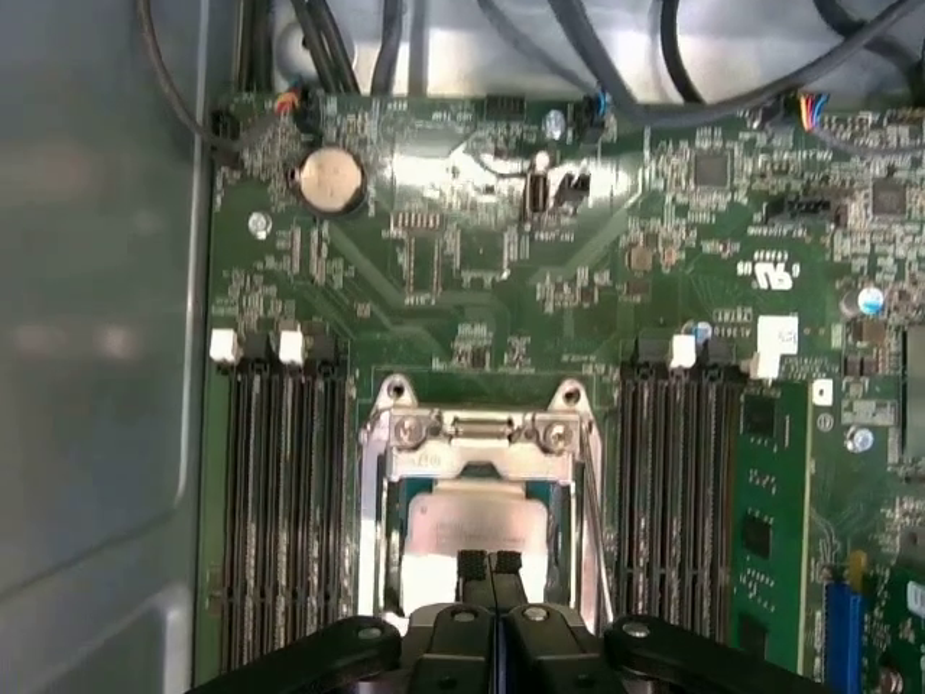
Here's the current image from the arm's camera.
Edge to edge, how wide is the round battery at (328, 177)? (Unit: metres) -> Around 0.02 m, I'd say.
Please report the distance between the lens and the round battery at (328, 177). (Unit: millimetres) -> That's 180 mm.
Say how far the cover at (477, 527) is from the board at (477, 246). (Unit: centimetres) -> roughly 9 cm
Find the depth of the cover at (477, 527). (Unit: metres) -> It's roughly 0.17 m from the lens.
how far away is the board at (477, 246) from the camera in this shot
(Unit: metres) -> Somewhere near 0.19 m.
